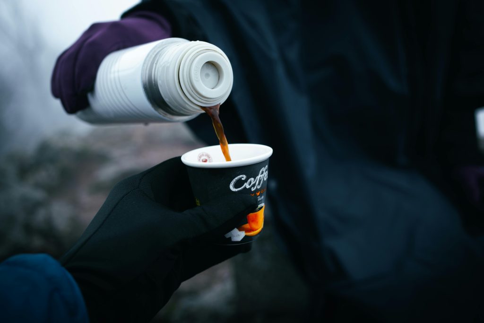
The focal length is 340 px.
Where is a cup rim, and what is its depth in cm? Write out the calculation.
Position in the image: (230, 162)
Edges: (182, 161), (272, 153)
Size in the image = √((272 - 182)² + (161 - 153)²) = 90 px
Actual size ≈ 7.8 cm
Distance from the camera = focal length × actual size / size in the image = 340 × 7.8 / 90 = 29.5 cm
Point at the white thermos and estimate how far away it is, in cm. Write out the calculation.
Position in the image: (159, 82)
Edges: (76, 115), (230, 66)
Size in the image = √((230 - 76)² + (115 - 66)²) = 162 px
Actual size ≈ 15.0 cm
Distance from the camera = focal length × actual size / size in the image = 340 × 15.0 / 162 = 31.5 cm
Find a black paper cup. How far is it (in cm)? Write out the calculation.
Position in the image: (232, 182)
Edges: (213, 146), (256, 238)
Size in the image = √((256 - 213)² + (238 - 146)²) = 102 px
Actual size ≈ 9.3 cm
Distance from the camera = focal length × actual size / size in the image = 340 × 9.3 / 102 = 31.0 cm
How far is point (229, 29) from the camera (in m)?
0.448
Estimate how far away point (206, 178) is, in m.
0.306
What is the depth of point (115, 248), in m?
0.263
